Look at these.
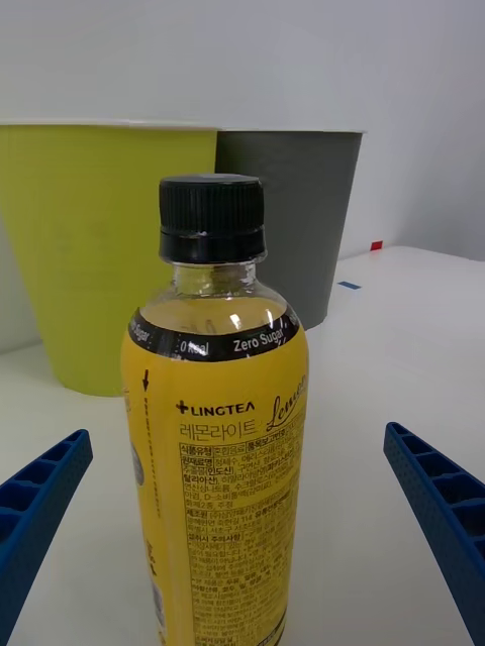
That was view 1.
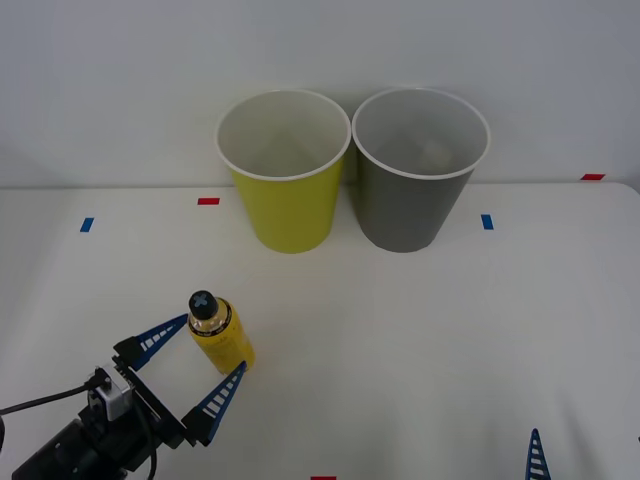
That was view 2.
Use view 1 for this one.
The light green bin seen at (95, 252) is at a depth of 303 mm.
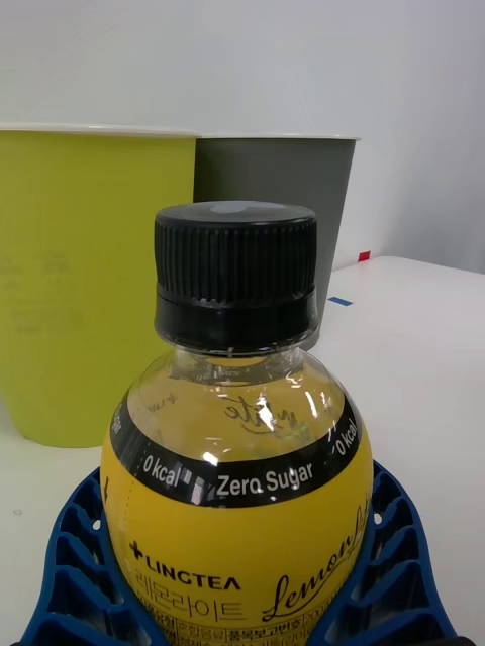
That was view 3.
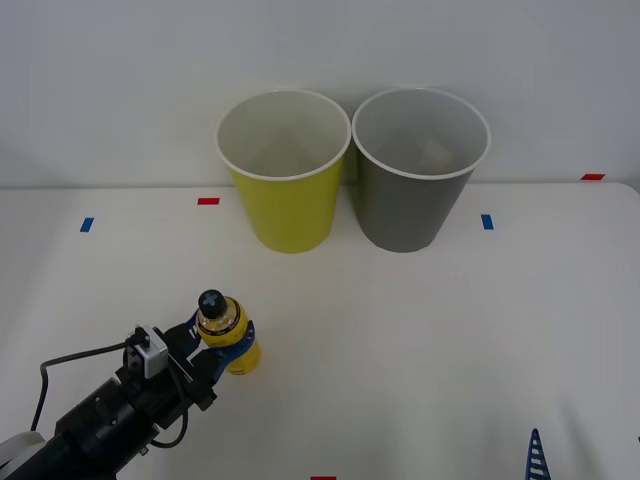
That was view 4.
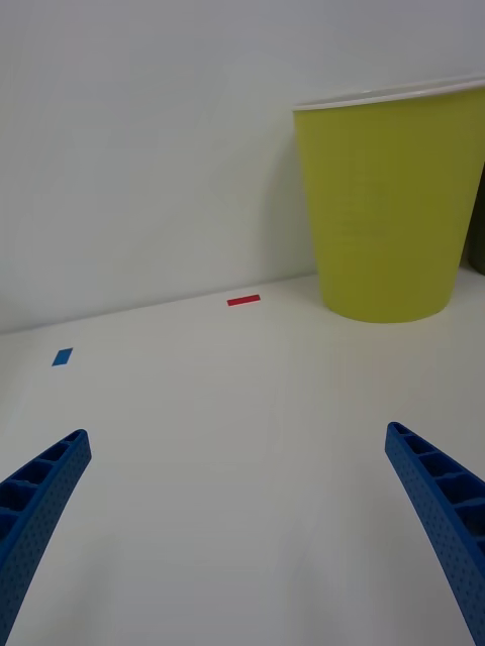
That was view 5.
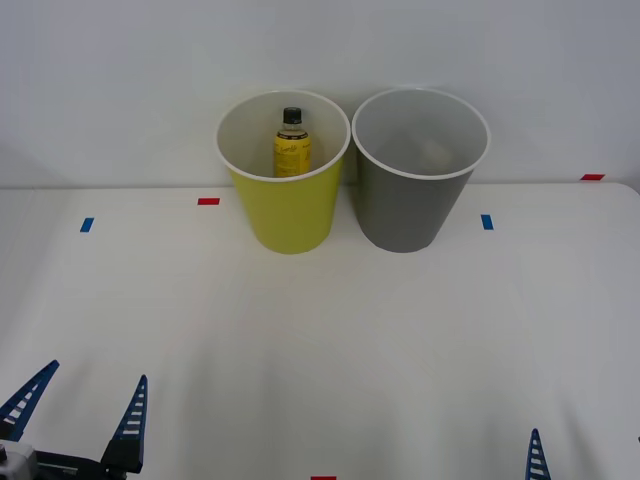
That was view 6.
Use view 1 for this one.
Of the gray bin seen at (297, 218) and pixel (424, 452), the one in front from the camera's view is pixel (424, 452).
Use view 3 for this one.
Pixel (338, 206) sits 405 mm from the camera.
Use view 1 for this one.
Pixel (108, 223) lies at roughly 293 mm from the camera.
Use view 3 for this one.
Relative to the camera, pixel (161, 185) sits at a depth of 258 mm.
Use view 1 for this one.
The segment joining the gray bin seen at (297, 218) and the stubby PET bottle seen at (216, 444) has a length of 352 mm.
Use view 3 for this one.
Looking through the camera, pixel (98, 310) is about 268 mm away.
